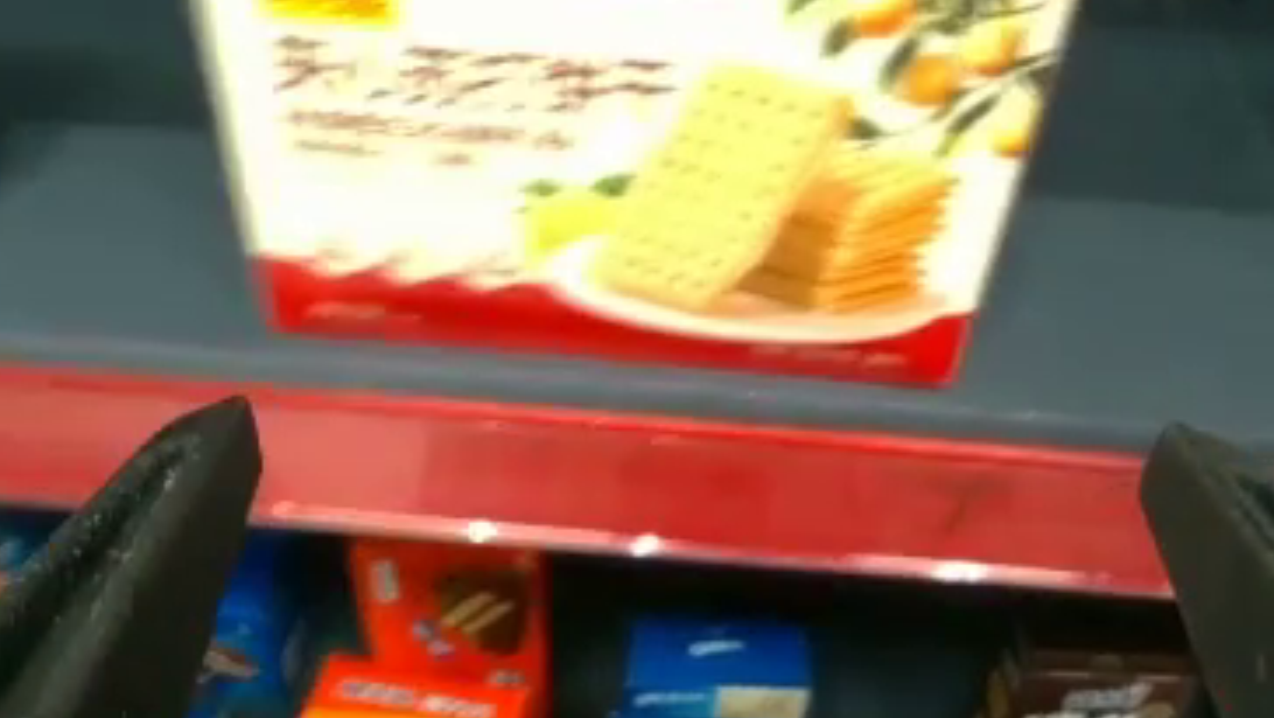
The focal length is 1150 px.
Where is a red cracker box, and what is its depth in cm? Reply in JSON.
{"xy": [645, 99], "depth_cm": 27.1}
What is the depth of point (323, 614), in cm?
73.9
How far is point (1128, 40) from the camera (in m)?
0.490
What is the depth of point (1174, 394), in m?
0.324
